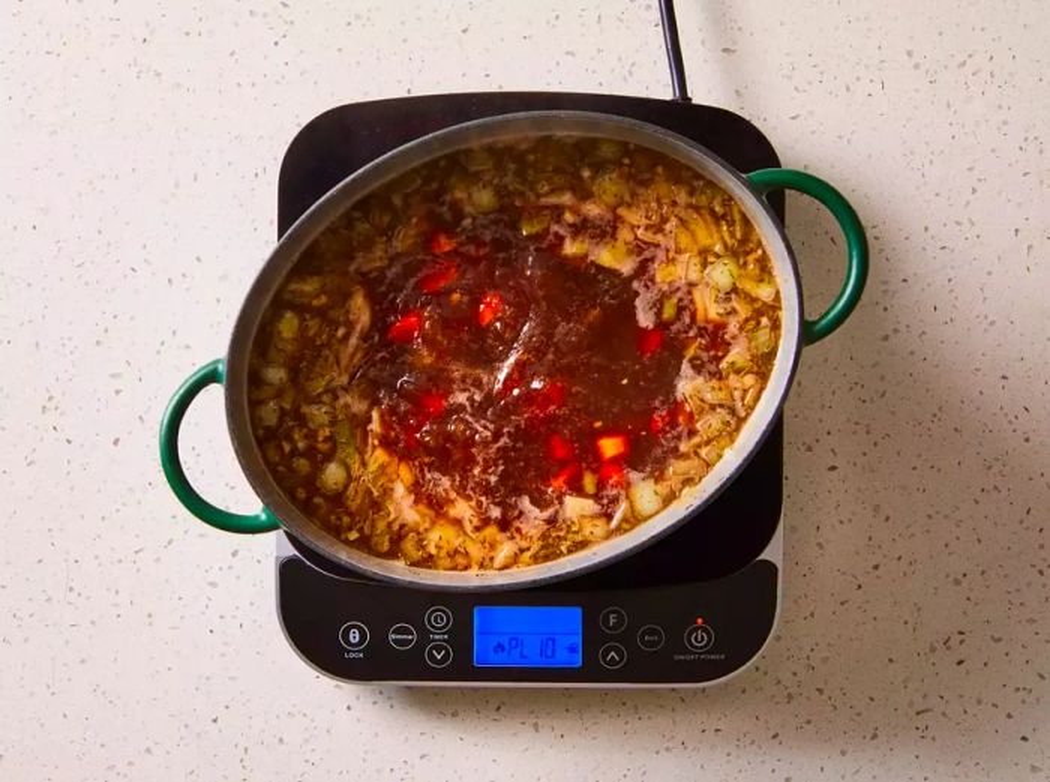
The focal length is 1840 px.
**check: width of the cooking pot < 120 mm? Return a boolean.**
false

**check: width of the induction cooktop < 700 mm? Return a boolean.**
true

**check: width of the pot handle at x=848, y=231 < 100 mm? Return a boolean.**
true

